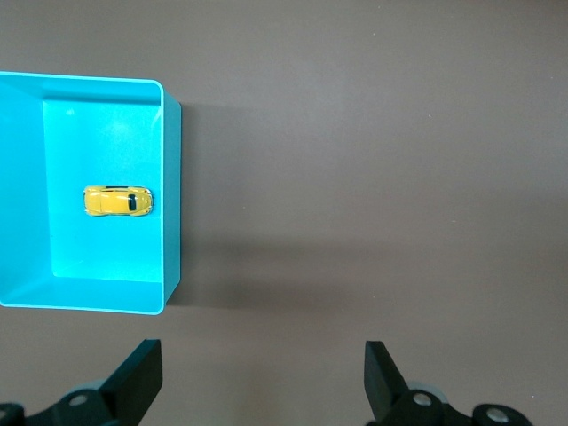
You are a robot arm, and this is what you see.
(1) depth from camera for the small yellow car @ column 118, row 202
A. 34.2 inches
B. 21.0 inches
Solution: B.
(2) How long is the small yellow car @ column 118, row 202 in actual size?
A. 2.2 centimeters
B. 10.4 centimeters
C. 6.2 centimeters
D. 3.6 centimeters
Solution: B.
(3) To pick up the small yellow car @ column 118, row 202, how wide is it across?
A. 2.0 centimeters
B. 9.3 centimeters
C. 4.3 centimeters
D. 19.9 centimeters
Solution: C.
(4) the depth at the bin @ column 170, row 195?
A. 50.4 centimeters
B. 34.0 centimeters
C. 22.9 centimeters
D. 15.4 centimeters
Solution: A.
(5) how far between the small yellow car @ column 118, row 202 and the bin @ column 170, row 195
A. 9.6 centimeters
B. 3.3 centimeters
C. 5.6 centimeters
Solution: A.
